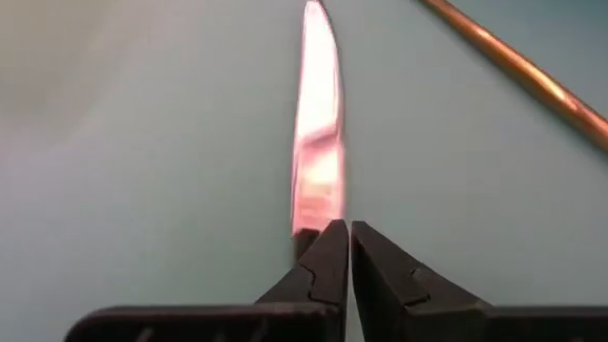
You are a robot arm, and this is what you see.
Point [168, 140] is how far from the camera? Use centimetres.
Depth: 14 cm.
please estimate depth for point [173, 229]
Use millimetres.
The camera is 129 mm from point [173, 229].
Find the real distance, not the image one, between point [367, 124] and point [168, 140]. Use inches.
Around 3 in.
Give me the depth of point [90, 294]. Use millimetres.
124 mm.
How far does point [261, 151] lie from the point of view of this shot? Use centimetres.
I'd estimate 14 cm.
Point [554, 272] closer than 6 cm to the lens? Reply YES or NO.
NO
